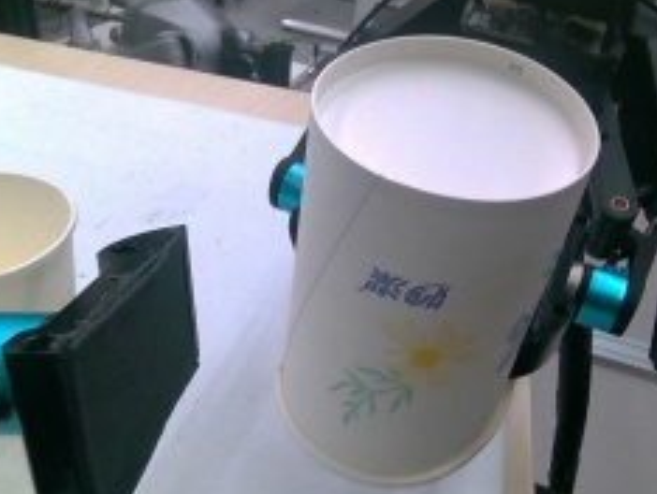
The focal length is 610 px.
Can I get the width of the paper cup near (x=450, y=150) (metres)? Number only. 0.048
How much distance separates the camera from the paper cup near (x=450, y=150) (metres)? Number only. 0.109
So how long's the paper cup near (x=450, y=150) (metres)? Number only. 0.099
